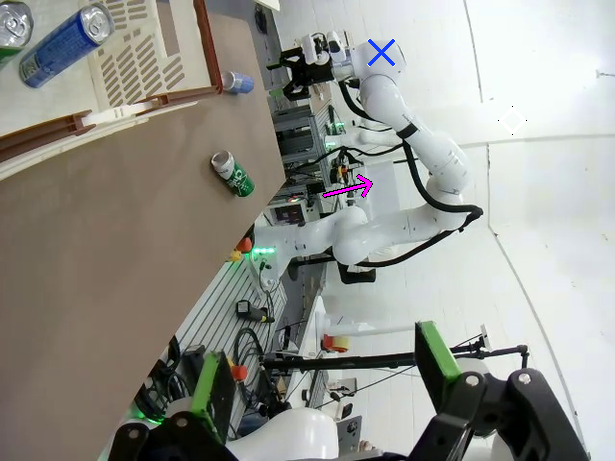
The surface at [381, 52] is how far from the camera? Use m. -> ~0.77 meters.
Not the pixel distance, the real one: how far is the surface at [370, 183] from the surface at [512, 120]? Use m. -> ~1.88 meters.
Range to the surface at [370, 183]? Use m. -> ~2.35 meters.
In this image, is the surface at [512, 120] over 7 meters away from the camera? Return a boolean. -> False
